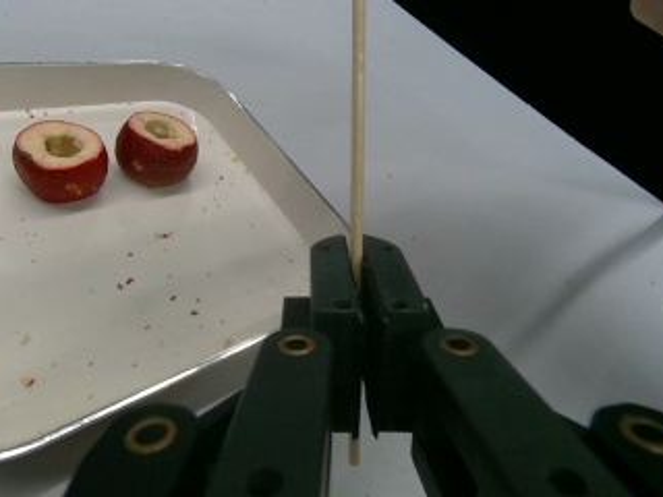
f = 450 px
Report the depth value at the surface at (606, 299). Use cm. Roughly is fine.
25 centimetres

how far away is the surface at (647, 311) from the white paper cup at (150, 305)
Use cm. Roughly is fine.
Not in the image

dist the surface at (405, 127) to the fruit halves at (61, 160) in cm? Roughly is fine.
22 centimetres

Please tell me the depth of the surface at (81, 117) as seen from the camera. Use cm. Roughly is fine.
19 centimetres

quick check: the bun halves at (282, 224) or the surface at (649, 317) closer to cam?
Bun halves not visible

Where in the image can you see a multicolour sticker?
Not visible

